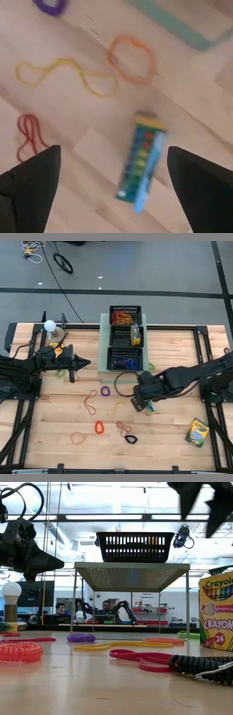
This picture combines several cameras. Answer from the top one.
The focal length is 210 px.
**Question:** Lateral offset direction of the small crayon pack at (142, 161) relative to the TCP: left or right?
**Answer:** Right

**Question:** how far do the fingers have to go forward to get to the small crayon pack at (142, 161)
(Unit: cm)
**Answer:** 6.3 cm

